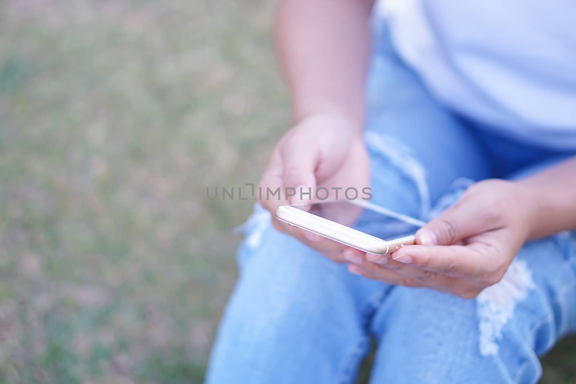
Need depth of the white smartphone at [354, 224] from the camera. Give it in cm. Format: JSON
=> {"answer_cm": 59.8}
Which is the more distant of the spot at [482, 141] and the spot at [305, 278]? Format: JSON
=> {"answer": "spot at [482, 141]"}
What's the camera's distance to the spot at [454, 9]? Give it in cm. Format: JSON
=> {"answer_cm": 69.0}
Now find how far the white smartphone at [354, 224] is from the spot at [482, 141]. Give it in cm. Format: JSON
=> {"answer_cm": 27.7}
